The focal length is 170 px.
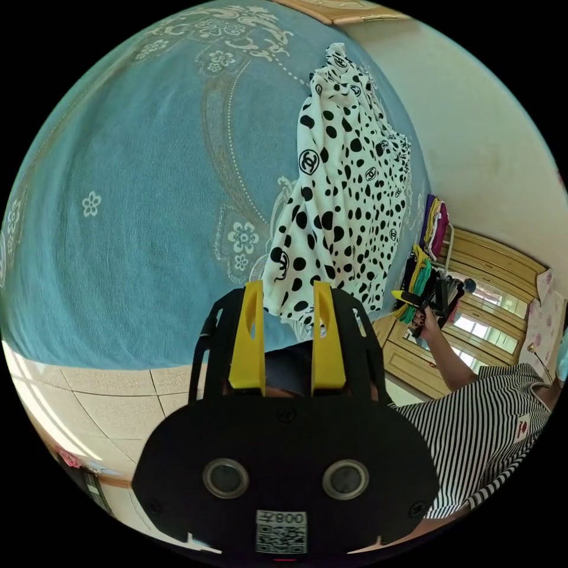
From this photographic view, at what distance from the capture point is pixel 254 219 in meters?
0.159

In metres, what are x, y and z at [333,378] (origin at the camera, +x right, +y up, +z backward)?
(0.020, -0.038, -0.062)

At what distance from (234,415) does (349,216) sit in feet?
0.990

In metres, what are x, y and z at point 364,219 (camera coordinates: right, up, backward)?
(0.153, 0.136, -0.291)

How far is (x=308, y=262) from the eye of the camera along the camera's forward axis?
208 millimetres

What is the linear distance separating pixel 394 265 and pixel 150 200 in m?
0.646

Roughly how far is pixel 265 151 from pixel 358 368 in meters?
0.202

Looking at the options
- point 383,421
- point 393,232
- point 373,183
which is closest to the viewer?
point 383,421

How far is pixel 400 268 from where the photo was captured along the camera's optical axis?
0.577 m

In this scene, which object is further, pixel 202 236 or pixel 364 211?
pixel 364 211

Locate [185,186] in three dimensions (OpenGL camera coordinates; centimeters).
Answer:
(-8.5, 8.6, -10.7)

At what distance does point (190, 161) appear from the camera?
0.101 meters

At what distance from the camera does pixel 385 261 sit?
0.421m

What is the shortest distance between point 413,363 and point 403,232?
150.4cm

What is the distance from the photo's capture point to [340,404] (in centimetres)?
4.9

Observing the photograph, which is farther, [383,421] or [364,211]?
[364,211]

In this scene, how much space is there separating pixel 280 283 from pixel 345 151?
9.28 inches

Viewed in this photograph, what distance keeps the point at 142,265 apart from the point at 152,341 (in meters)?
0.074

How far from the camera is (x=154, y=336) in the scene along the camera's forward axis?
12.6cm

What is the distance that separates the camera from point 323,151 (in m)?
0.174

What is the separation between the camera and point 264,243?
17.7 cm

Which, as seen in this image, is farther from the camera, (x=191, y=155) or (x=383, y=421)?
(x=191, y=155)

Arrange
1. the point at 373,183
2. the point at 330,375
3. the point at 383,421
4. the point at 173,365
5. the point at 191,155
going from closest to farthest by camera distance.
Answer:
the point at 383,421 → the point at 330,375 → the point at 191,155 → the point at 173,365 → the point at 373,183
